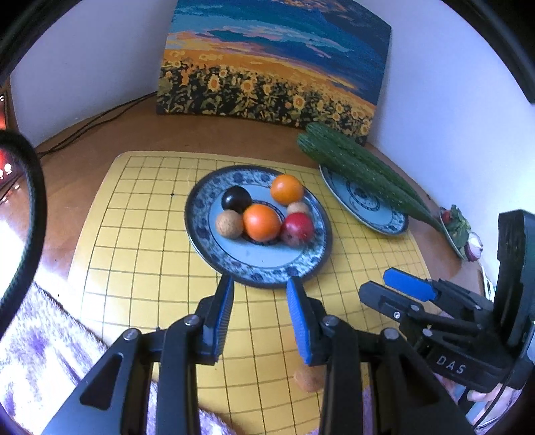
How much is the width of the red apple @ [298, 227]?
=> Approx. 3.1 centimeters
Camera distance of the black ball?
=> Approx. 18.4 centimeters
